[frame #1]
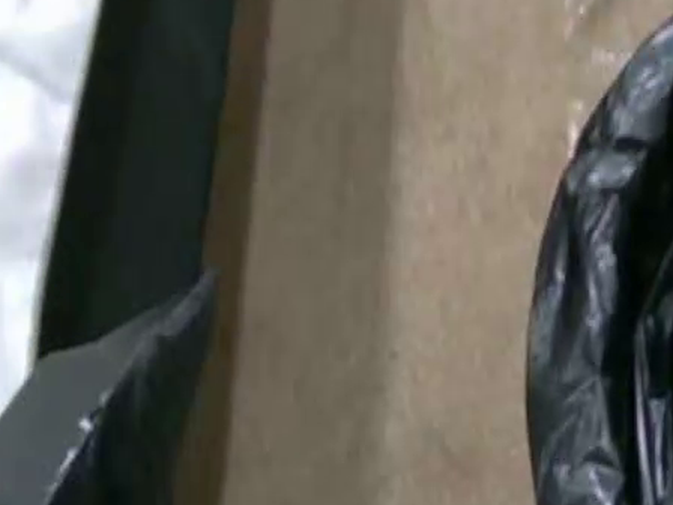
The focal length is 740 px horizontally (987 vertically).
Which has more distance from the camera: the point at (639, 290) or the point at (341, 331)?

The point at (341, 331).

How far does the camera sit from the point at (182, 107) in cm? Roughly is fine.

~37 centimetres.

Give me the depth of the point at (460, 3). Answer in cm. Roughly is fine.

~62 centimetres.

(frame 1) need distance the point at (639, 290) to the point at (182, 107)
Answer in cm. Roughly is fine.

~26 centimetres.

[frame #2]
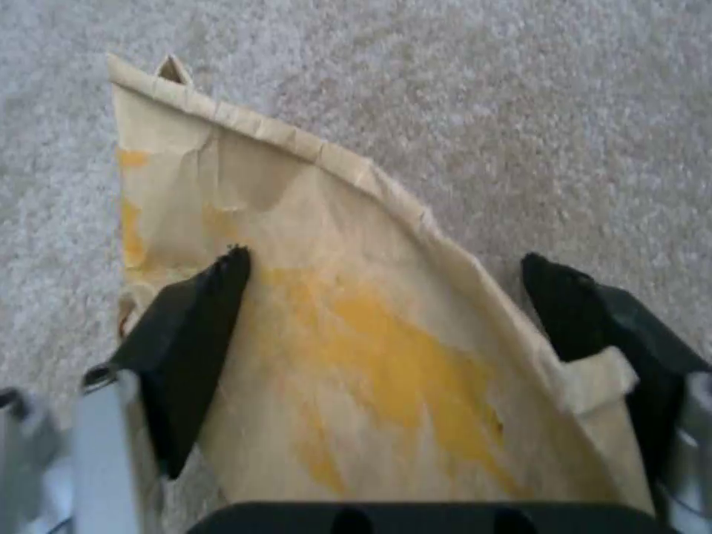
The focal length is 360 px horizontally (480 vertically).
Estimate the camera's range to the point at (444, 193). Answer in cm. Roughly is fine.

~14 centimetres.

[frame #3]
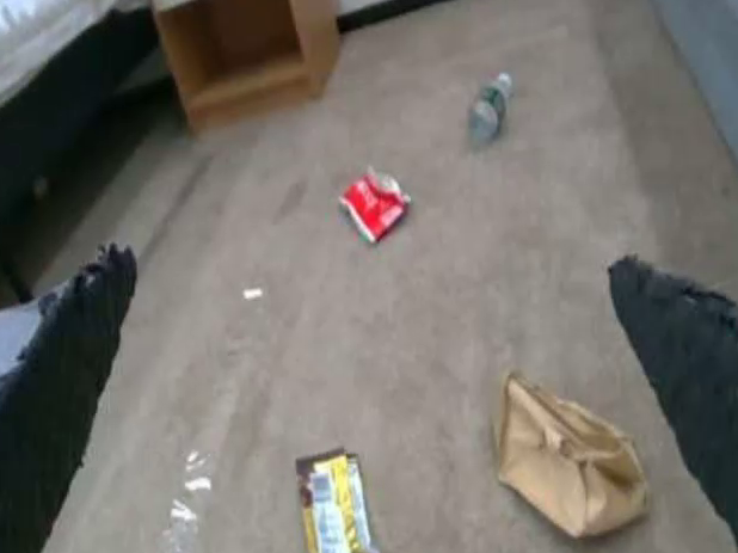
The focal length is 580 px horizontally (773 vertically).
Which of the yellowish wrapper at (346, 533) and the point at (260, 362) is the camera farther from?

The point at (260, 362).

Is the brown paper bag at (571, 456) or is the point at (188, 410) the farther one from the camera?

The point at (188, 410).

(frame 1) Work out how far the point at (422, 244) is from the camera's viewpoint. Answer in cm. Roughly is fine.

~55 centimetres.

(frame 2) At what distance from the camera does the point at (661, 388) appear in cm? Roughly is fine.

~7 centimetres.

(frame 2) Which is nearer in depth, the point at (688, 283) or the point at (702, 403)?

The point at (702, 403).

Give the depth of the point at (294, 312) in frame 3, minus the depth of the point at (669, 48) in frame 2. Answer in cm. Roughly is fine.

82 centimetres.

